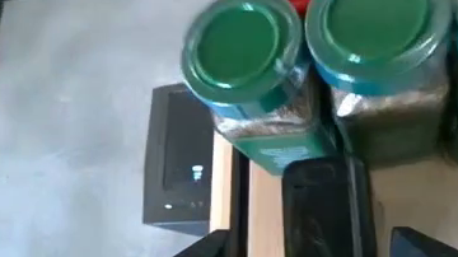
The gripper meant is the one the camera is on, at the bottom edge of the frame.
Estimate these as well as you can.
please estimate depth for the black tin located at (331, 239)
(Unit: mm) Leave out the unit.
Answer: 137
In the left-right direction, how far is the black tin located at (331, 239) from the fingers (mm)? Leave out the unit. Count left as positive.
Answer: -8
